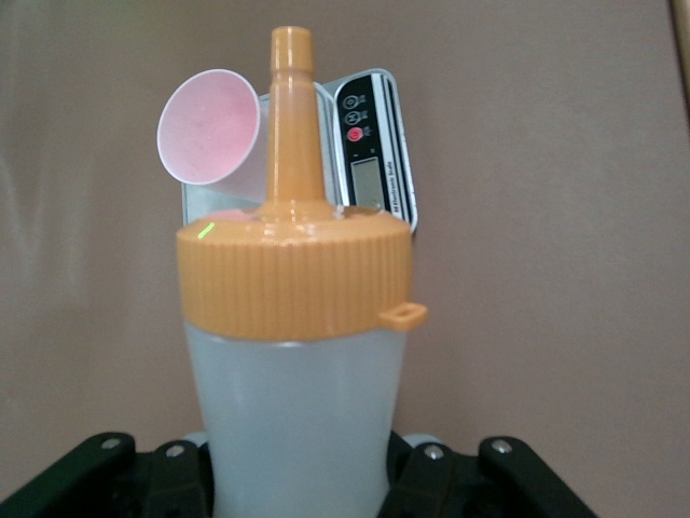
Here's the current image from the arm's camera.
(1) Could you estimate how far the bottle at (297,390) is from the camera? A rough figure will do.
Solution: Close to 8 cm.
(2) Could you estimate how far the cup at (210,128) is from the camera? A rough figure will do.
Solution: Close to 31 cm.
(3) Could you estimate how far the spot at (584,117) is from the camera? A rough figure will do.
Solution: Close to 30 cm.
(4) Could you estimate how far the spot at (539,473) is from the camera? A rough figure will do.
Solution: Close to 10 cm.
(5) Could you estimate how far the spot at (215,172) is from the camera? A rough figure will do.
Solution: Close to 31 cm.
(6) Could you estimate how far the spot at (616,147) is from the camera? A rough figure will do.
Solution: Close to 30 cm.
